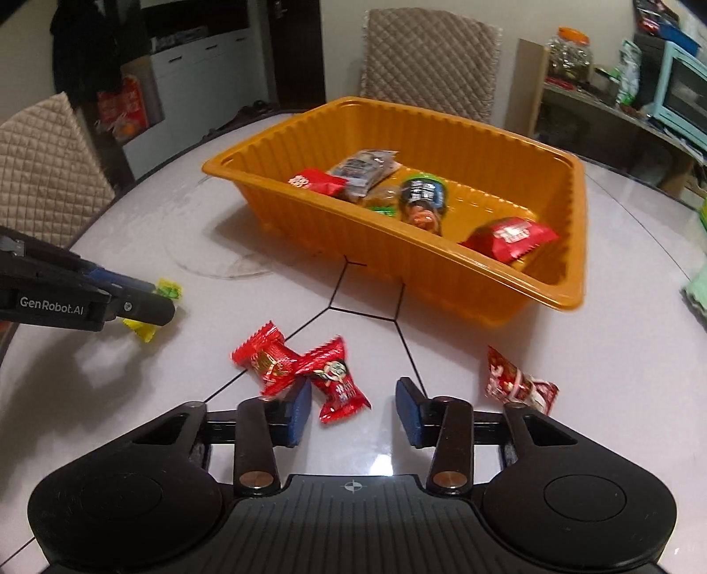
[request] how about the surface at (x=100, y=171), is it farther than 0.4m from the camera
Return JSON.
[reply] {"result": true}
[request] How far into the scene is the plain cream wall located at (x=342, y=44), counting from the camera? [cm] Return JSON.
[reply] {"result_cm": 99.6}
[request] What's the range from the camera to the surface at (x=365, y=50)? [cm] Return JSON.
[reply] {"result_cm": 82.2}
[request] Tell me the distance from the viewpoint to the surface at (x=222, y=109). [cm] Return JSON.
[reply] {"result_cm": 218.1}
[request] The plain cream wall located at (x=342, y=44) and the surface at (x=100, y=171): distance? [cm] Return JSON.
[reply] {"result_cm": 98.6}
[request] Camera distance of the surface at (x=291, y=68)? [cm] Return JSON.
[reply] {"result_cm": 241.2}
